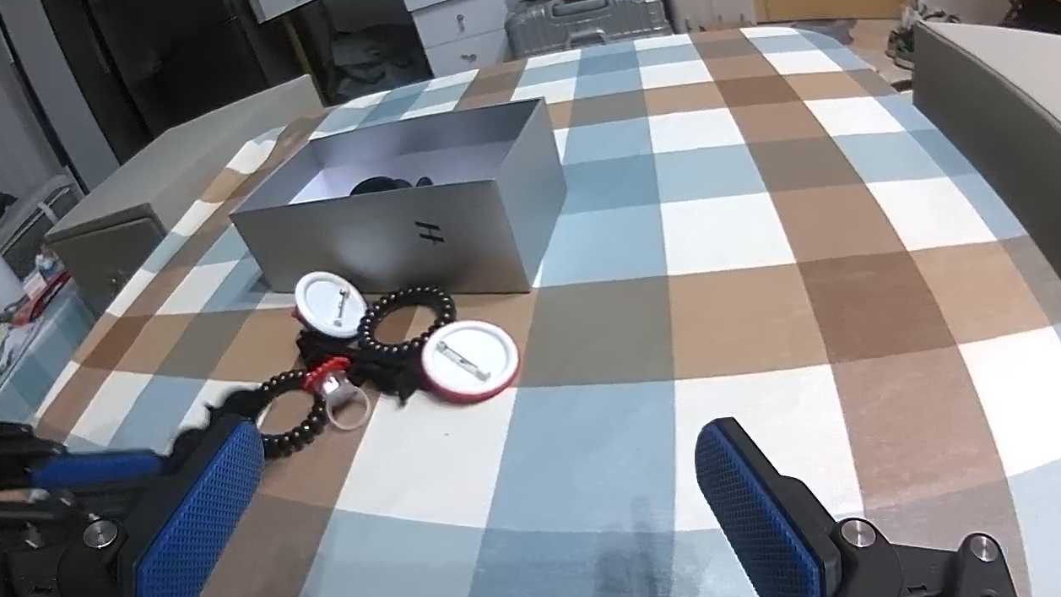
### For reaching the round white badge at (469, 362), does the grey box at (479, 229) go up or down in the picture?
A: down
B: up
A

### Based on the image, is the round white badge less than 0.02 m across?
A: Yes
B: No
B

